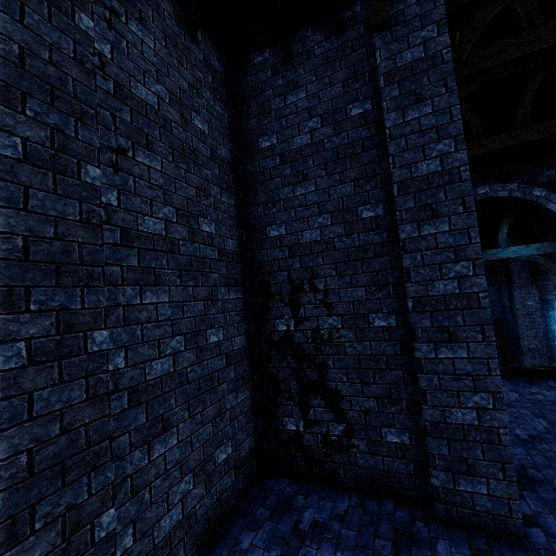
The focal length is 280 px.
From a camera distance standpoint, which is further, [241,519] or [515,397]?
[515,397]

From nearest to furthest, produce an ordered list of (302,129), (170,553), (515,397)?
(170,553), (302,129), (515,397)

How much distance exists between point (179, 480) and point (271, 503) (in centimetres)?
156

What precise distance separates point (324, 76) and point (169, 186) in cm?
302

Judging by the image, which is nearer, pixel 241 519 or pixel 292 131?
pixel 241 519

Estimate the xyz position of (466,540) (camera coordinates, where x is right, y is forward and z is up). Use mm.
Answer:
(2044, 3008, -2843)

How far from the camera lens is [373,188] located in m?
3.97

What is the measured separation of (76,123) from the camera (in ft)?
8.10

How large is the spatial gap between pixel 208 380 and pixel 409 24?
207 inches

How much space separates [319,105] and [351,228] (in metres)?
2.03

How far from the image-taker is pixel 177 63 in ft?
12.5

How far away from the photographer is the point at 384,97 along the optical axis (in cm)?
369

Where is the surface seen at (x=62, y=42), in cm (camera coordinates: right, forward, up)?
(-189, 245, 208)

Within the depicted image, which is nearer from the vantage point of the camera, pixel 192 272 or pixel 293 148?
pixel 192 272

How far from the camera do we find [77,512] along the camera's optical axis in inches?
84.0

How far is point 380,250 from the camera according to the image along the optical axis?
12.8 feet

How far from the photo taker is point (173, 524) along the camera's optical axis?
289 centimetres

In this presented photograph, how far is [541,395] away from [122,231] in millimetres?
9111

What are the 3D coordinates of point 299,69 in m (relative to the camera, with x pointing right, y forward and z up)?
(0.35, 4.52, 3.38)

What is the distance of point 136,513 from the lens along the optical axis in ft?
8.38

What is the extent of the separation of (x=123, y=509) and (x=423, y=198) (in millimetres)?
4483

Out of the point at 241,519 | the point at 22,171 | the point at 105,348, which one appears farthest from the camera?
the point at 241,519

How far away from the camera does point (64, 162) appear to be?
2344 millimetres
